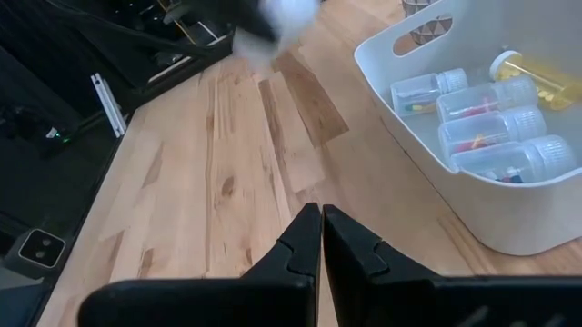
1. So how far away from us is the surface at (105, 94) in this picture (m)? Round it.
~0.63 m.
2. Work out how far the surface at (410, 94) is from the surface at (316, 259). Answer in m. Round it.
~0.27 m.
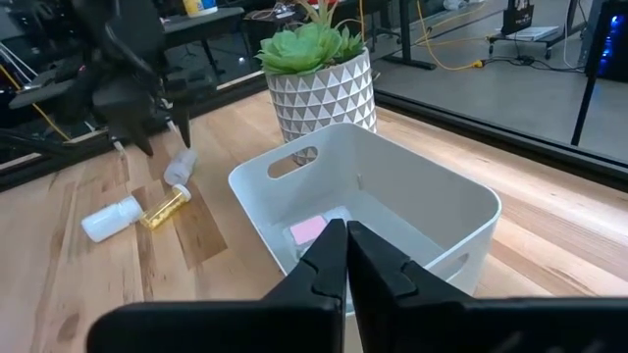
3. So how far away from us is the surface at (101, 237) in this picture (m)? Round it.
~0.38 m.
4. Work out how far the surface at (509, 38) is from the surface at (515, 120). Answer in m. Round it.
~1.64 m.
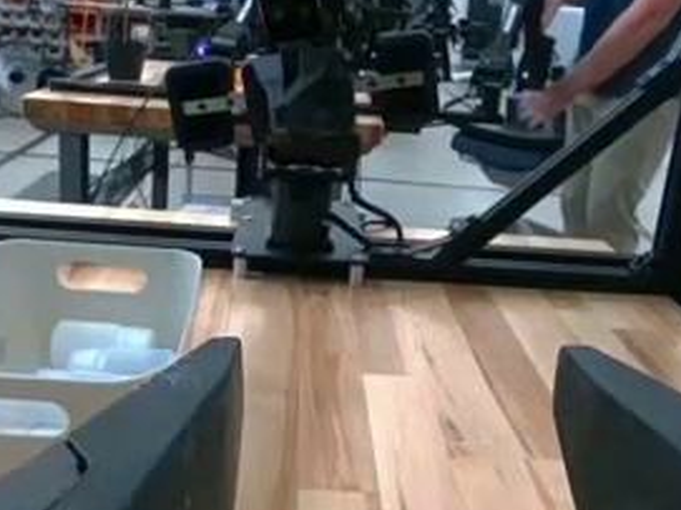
5. So how far away from us is the surface at (199, 129) in this picture (m)? Round it.
~0.59 m.
6. Work out how far the surface at (428, 498) is from the surface at (569, 172). Answer in m. Round it.
~0.41 m.
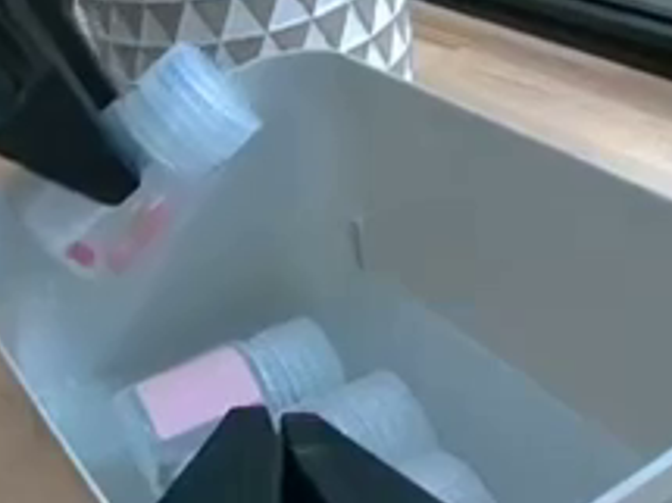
7. So how far away from us is the surface at (586, 467) in this picture (m)? Round it.
~0.28 m.
8. Work out how far the surface at (160, 117) is from the surface at (586, 467). Answer in m. Round it.
~0.14 m.
